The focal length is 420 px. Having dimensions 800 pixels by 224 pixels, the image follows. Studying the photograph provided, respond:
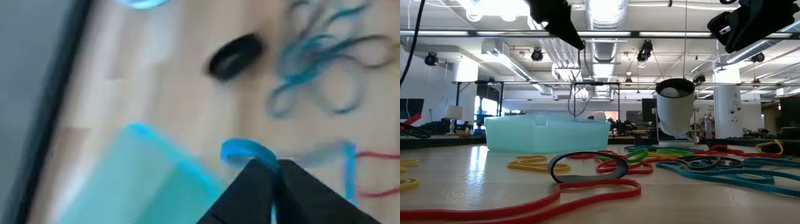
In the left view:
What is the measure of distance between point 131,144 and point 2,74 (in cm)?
212.5

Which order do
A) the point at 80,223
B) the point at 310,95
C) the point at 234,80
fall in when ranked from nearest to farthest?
the point at 310,95 < the point at 80,223 < the point at 234,80

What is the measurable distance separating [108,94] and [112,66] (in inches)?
1.28

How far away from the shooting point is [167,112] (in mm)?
398

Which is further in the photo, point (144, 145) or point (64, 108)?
point (64, 108)

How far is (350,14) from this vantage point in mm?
326

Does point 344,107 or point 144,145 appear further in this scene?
point 144,145

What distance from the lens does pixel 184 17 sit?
428 millimetres

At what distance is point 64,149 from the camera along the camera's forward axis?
1.509ft

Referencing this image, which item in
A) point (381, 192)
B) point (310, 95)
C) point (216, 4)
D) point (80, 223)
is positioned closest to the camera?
point (381, 192)

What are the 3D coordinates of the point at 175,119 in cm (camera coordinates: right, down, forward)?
(-2.2, 0.6, 38.9)

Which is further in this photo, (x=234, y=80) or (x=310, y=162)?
(x=234, y=80)

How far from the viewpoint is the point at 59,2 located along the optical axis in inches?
85.92

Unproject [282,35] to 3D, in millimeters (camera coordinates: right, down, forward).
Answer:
(71, -65, 356)

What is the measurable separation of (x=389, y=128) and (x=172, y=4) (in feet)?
0.849

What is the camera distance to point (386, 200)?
268mm

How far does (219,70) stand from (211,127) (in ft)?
0.160

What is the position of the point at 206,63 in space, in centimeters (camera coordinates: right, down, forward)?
(0.7, -4.5, 39.2)

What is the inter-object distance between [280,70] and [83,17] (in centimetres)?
27.6

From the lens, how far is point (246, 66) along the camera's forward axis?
14.36 inches

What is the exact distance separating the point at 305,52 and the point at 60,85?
0.934 feet

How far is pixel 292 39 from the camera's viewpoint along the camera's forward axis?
34.9 centimetres

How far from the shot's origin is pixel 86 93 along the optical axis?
0.472 m
